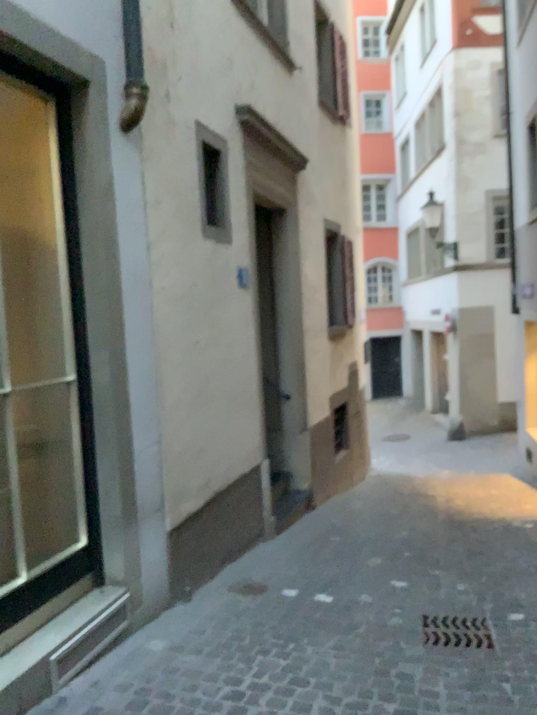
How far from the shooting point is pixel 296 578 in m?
4.04

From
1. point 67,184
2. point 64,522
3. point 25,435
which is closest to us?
point 25,435

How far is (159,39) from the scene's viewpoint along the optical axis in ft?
11.2

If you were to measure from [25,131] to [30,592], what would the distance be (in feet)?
8.28

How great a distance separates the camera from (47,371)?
3.65 metres

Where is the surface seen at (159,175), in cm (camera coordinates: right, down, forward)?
(-63, -101, 350)

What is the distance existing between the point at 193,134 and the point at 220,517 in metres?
2.62

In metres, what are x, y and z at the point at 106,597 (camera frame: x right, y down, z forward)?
(-0.81, 1.25, 3.03)

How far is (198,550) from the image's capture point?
12.8 feet

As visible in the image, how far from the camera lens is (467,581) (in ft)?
13.4

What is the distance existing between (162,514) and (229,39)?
358 centimetres

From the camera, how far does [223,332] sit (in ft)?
14.3

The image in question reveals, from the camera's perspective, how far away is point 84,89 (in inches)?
117

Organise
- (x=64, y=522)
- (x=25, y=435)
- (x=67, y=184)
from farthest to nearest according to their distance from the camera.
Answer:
(x=64, y=522)
(x=67, y=184)
(x=25, y=435)

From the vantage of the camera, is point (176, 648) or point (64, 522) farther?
point (64, 522)

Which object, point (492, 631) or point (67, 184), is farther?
point (492, 631)

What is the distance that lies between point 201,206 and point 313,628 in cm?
268

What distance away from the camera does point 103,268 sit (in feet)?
10.0

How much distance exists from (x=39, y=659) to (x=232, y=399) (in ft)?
7.51

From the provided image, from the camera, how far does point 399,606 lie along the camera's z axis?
11.9 feet

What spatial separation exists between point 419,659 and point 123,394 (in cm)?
199

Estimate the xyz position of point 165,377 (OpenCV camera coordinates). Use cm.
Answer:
(-59, 16, 351)
